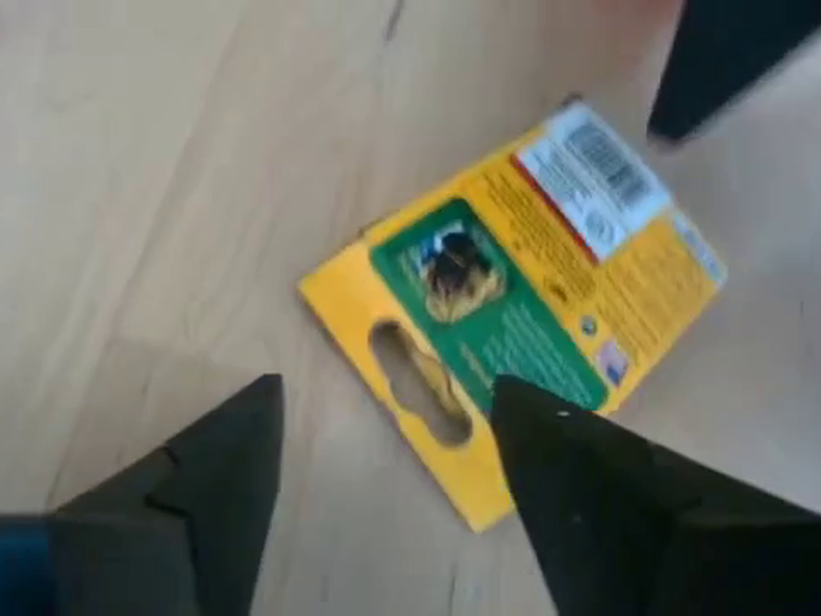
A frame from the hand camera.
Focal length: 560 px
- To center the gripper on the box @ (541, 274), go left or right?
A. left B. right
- B
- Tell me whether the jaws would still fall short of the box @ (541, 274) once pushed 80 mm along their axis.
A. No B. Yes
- A
